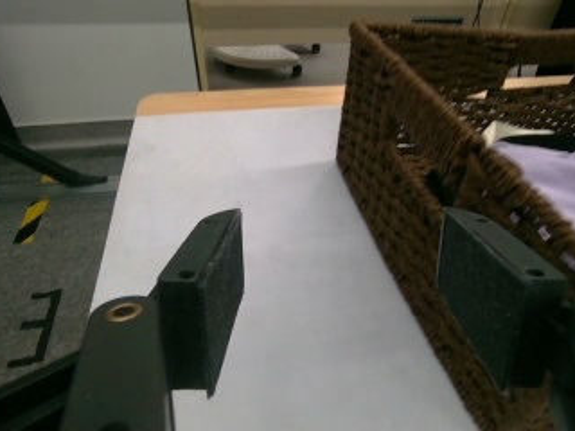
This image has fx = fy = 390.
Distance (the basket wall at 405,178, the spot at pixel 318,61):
2073 millimeters
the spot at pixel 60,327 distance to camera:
990 millimeters
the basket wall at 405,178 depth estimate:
234 millimeters
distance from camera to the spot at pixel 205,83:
1483 millimeters
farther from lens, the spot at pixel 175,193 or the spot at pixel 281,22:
The spot at pixel 281,22
